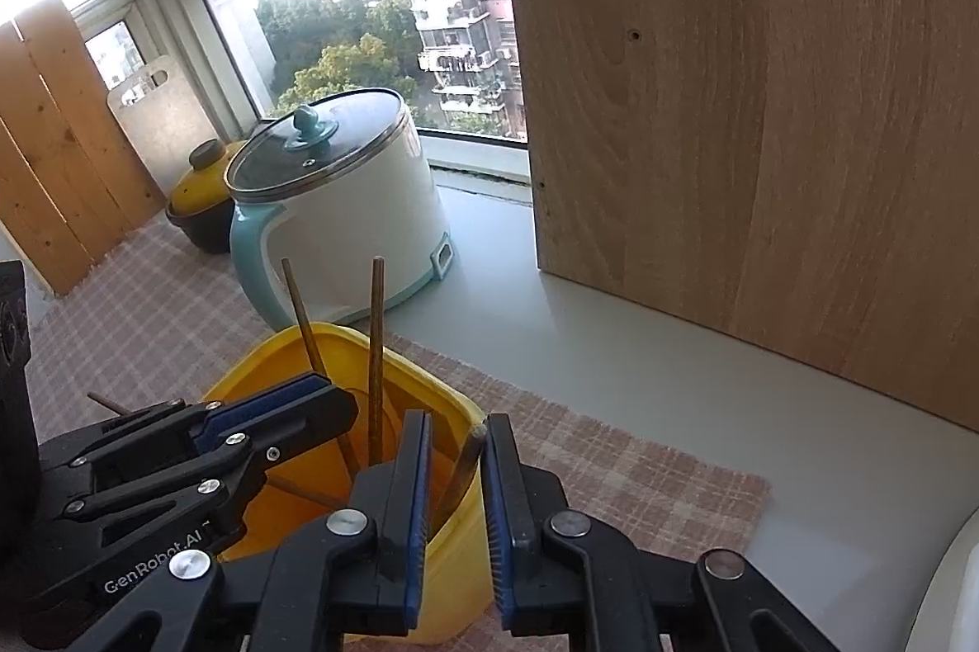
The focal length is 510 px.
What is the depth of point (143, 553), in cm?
10.2
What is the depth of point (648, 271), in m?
0.361
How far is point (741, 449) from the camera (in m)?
0.276
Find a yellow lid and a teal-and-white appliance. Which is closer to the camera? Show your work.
Yellow lid: pixel (201, 189), depth ≈ 55.7 cm
Teal-and-white appliance: pixel (333, 185), depth ≈ 35.9 cm
Comparison: 35.9 < 55.7
Closer: teal-and-white appliance
